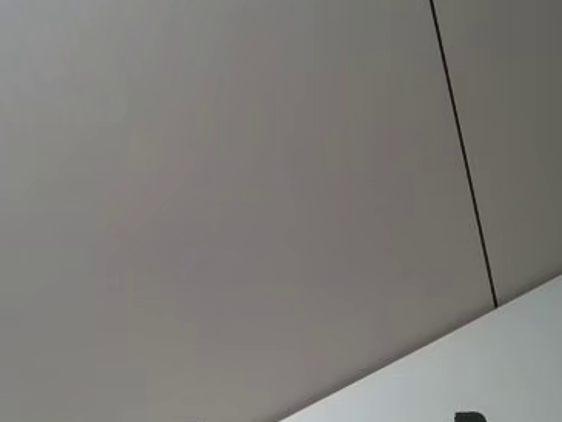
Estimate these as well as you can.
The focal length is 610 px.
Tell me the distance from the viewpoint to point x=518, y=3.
62.7 centimeters
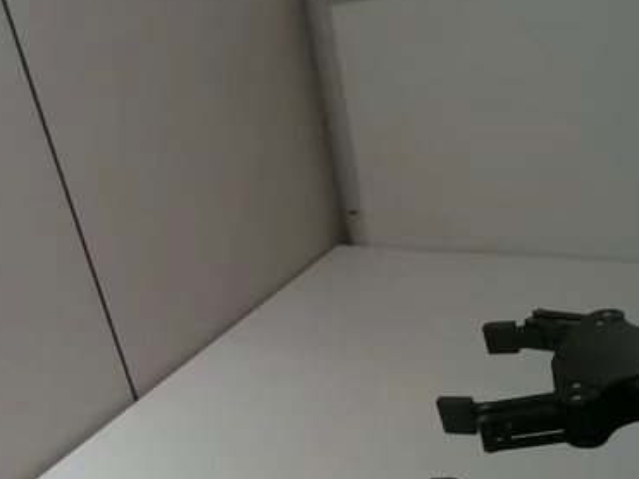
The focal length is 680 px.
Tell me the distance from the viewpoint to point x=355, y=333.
74.8 centimeters
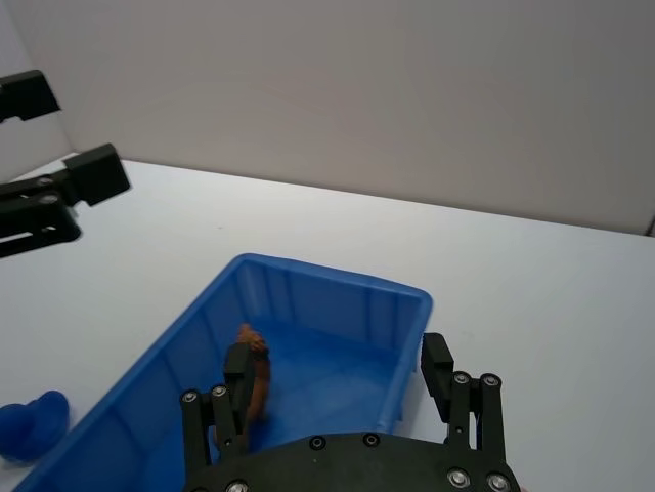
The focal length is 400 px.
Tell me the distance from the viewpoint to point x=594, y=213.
47.3 centimeters
